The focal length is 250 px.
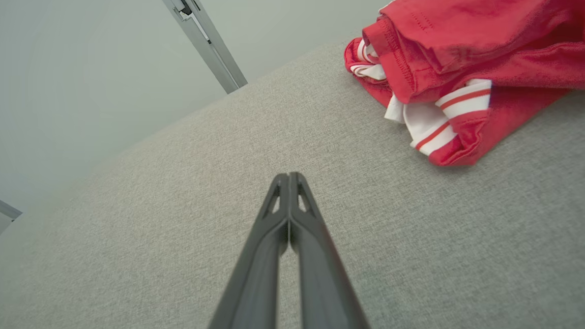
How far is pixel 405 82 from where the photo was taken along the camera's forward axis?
0.19 m

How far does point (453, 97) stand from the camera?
16.4 cm

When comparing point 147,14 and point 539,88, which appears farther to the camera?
point 147,14

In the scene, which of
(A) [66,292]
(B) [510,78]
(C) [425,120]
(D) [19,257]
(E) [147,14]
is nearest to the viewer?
(B) [510,78]

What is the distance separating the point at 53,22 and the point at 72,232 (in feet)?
1.94

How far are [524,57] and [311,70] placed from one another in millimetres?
236

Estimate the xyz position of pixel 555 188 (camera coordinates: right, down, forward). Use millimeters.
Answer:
(153, 14, 147)

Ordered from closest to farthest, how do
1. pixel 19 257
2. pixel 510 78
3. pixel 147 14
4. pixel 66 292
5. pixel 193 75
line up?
pixel 510 78
pixel 66 292
pixel 19 257
pixel 147 14
pixel 193 75

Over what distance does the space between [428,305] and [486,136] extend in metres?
0.11

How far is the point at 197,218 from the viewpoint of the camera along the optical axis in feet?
0.76

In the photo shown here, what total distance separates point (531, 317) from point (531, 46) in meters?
0.15

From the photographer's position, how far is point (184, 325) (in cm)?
17.5

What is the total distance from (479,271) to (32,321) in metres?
0.40

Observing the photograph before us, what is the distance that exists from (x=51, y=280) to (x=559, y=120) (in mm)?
497

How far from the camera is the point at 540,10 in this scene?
0.14m

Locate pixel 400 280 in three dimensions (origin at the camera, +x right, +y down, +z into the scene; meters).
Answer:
(0.062, 0.067, 0.147)

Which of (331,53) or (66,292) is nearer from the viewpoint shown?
(66,292)

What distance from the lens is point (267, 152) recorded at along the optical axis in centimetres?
25.5

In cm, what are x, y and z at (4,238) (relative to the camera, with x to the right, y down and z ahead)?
(-56.2, 14.5, 43.7)

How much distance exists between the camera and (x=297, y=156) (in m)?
0.23

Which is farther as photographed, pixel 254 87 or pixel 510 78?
pixel 254 87

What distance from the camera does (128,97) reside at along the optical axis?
0.71 m

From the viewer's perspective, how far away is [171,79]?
2.322 ft
